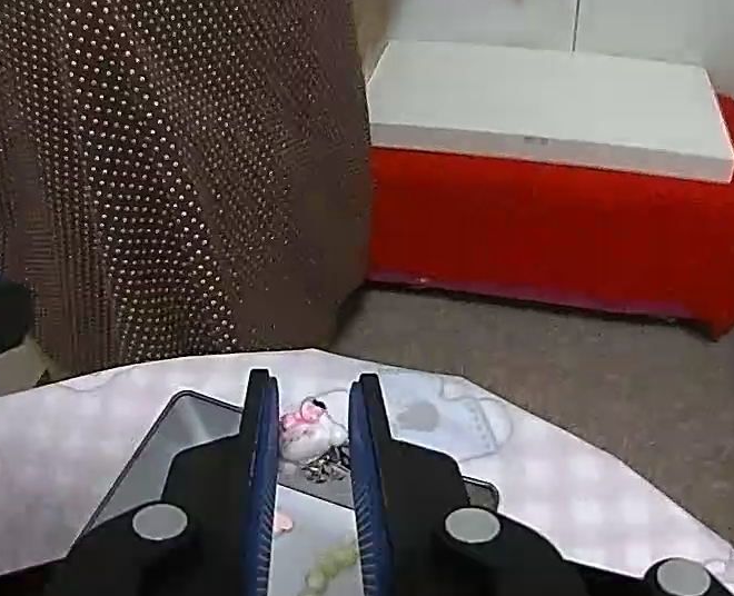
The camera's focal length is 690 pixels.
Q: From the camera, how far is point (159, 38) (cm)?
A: around 58.8 cm
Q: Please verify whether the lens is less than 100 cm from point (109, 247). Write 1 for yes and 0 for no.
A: 1
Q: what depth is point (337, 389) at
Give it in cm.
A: around 36.8 cm
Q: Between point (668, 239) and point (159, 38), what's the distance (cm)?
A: around 84.4 cm
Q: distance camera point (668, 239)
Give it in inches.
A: around 41.3 in
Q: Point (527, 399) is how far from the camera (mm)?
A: around 1167 mm
